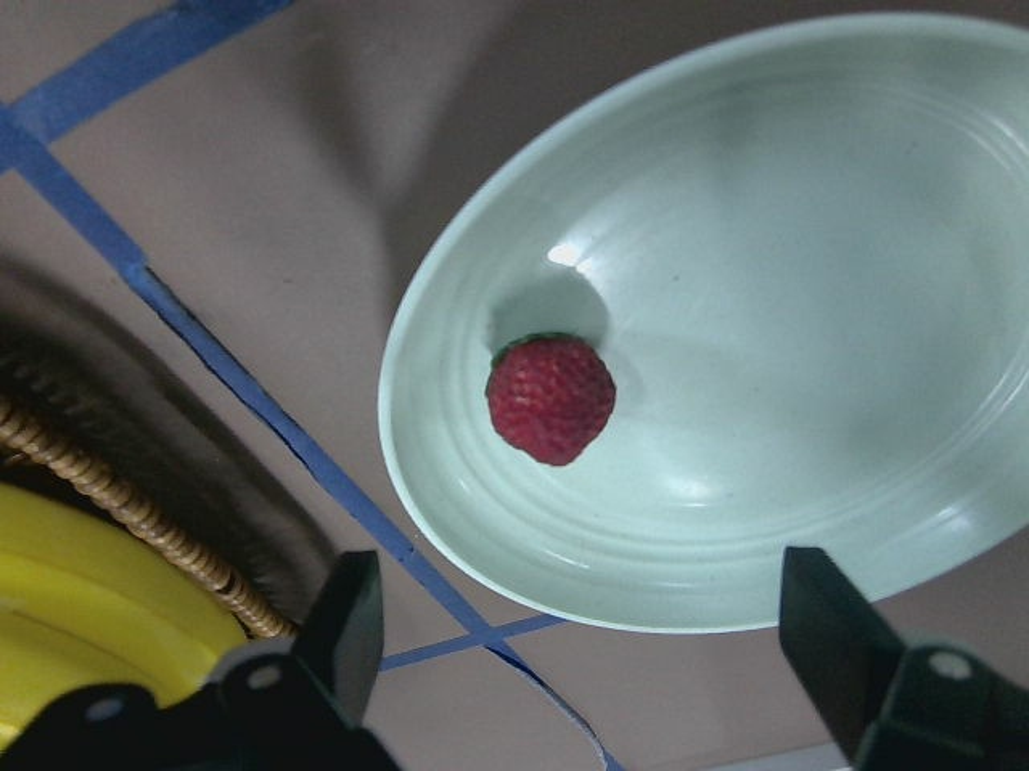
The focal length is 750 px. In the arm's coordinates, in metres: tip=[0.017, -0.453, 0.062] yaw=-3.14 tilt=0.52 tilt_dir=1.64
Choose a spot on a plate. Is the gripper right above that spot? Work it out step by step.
Plate: pixel (777, 225)
Going straight down, the gripper lands at: (570, 450)
Offset right in the image ~ 0.051 m
Offset up in the image ~ 0.044 m
Image right, in the arm's axes = (cos(yaw), sin(yaw)) = (cos(-3.14), sin(-3.14)) = (-1.000, -0.002)
Image up, in the arm's axes = (-sin(yaw), cos(yaw)) = (0.002, -1.000)
Move = offset right * image right + offset up * image up = 0.051 * (-1.000, -0.002) + 0.044 * (0.002, -1.000) = (-0.051, -0.044) m
New position = tip + move = (0.017, -0.453) + (-0.051, -0.044) = (-0.034, -0.497) m
Distance to move = sqrt((-0.051)**2 + (-0.044)**2) = 0.067 m
Lined up (within 0.02 m)? 0.067 >= 0.02, so no
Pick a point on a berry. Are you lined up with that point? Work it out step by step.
Berry: pixel (552, 386)
Going straight down, the gripper lands at: (570, 450)
Offset right in the image ~ -0.004 m
Offset up in the image ~ 0.016 m
Image right, in the arm's axes = (cos(yaw), sin(yaw)) = (cos(-3.14), sin(-3.14)) = (-1.000, -0.002)
Image up, in the arm's axes = (-sin(yaw), cos(yaw)) = (0.002, -1.000)
Move = offset right * image right + offset up * image up = -0.004 * (-1.000, -0.002) + 0.016 * (0.002, -1.000) = (0.004, -0.016) m
New position = tip + move = (0.017, -0.453) + (0.004, -0.016) = (0.021, -0.469) m
Distance to move = sqrt(0.004**2 + (-0.016)**2) = 0.016 m
Lined up (within 0.02 m)? 0.016 < 0.02, so yes
